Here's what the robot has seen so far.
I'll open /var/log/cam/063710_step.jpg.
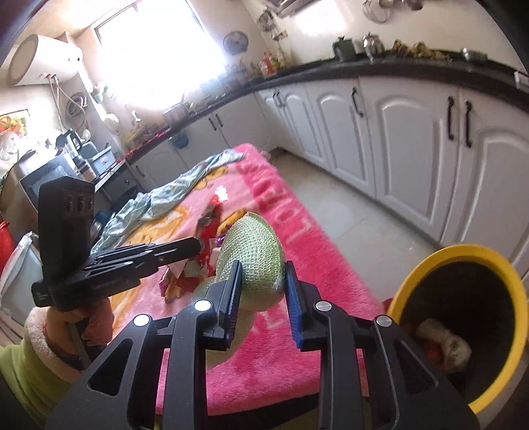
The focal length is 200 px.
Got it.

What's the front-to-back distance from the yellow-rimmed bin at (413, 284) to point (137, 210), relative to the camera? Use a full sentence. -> The depth of point (137, 210) minus the depth of the yellow-rimmed bin at (413, 284) comes out to 406 mm.
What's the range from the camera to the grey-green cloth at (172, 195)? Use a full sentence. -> The z-distance from the camera to the grey-green cloth at (172, 195) is 647 mm.
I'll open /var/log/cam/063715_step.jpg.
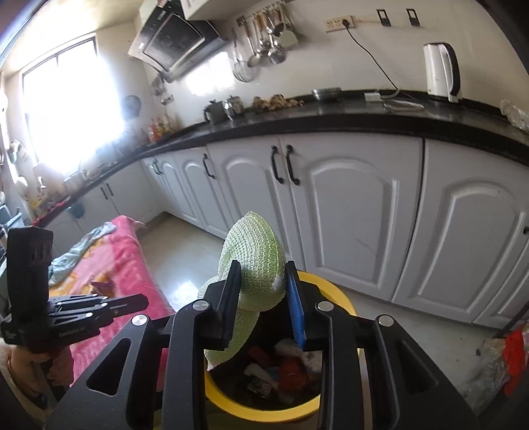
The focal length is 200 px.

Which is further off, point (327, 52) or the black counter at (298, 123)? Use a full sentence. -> Comparing point (327, 52) with the black counter at (298, 123), the object at greater depth is point (327, 52).
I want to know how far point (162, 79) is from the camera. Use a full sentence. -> The distance from the camera to point (162, 79) is 1610 mm.
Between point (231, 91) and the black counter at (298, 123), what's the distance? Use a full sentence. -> In the real scene, point (231, 91) and the black counter at (298, 123) are separated by 1030 mm, point to point.
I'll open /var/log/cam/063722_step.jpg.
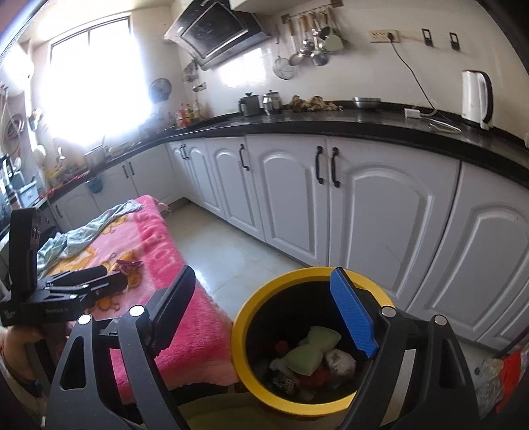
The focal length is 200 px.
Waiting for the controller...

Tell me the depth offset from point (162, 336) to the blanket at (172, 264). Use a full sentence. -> Subtracting the depth of point (162, 336) from that of the blanket at (172, 264) gives 300 mm.
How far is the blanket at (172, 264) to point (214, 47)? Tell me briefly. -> Straight-line distance, the blanket at (172, 264) to point (214, 47): 1688 mm.
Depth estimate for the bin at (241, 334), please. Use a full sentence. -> In camera coordinates, the bin at (241, 334) has a depth of 284 mm.
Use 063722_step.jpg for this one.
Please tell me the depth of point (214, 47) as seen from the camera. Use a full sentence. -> Relative to the camera, point (214, 47) sits at a depth of 1179 mm.
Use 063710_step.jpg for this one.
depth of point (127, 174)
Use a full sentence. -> Point (127, 174) sits 1461 mm from the camera.
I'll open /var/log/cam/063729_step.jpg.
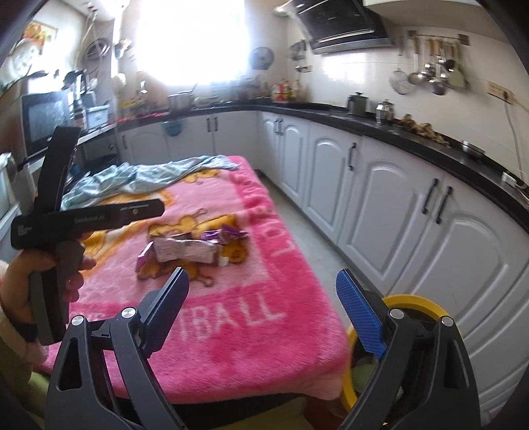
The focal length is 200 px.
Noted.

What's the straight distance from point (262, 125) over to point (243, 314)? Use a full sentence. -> The Euclidean distance from point (262, 125) to point (243, 314) measures 1661 mm.
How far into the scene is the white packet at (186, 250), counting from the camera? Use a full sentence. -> Measured from the camera, the white packet at (186, 250) is 314 mm away.
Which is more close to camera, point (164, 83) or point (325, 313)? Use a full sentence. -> Looking at point (164, 83) and point (325, 313), what sits nearer the lens is point (325, 313).
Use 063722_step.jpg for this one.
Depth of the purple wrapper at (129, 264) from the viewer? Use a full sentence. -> Judging by eye, the purple wrapper at (129, 264) is 360 mm from the camera.
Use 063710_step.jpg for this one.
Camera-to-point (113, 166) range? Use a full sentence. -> From the lens, point (113, 166) is about 1274 mm away.
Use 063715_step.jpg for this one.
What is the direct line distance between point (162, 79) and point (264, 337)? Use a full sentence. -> A string stretched from point (162, 79) to point (264, 337) would measure 2390 mm.
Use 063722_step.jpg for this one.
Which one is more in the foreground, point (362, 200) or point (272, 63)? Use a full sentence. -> Between point (362, 200) and point (272, 63), the lens is nearest to point (362, 200).
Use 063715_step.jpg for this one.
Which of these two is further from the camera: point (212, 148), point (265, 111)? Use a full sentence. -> In terms of distance to the camera, between point (212, 148) and point (265, 111) the larger belongs to point (265, 111).
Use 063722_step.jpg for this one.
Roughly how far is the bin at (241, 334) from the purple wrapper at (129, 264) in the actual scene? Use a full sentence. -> As the crow flies, the bin at (241, 334) to the purple wrapper at (129, 264) is 278 mm.
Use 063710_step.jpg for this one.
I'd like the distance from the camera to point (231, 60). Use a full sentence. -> Along the camera's viewing axis, point (231, 60) is 1703 mm out.
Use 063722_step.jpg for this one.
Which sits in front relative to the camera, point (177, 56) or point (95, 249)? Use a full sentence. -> Checking point (177, 56) against point (95, 249), the one with less depth is point (95, 249).
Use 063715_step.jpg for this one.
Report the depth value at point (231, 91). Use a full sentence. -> Point (231, 91) appears at a camera distance of 1209 mm.
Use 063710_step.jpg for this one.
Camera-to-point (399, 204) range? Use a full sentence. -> Point (399, 204) lies at roughly 743 mm from the camera.
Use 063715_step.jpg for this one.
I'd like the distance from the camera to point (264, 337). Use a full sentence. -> The depth of point (264, 337) is 422 mm.
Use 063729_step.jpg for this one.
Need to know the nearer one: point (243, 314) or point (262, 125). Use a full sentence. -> Of point (243, 314) and point (262, 125), nearest the camera position is point (243, 314).
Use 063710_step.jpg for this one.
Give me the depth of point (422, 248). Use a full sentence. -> The image puts point (422, 248) at a depth of 686 mm.
